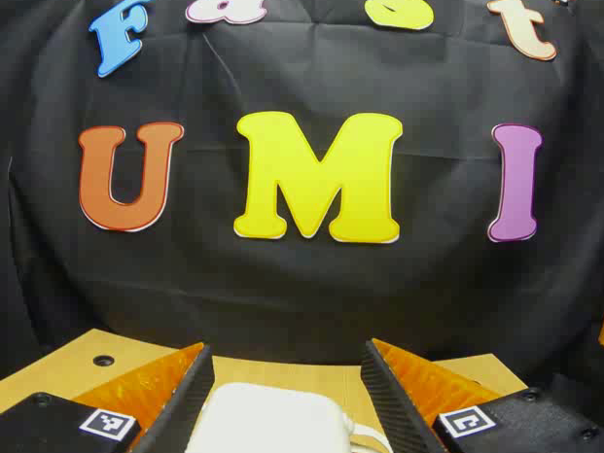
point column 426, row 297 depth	24.4 in
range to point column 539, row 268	24.2 in
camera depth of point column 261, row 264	24.1 in
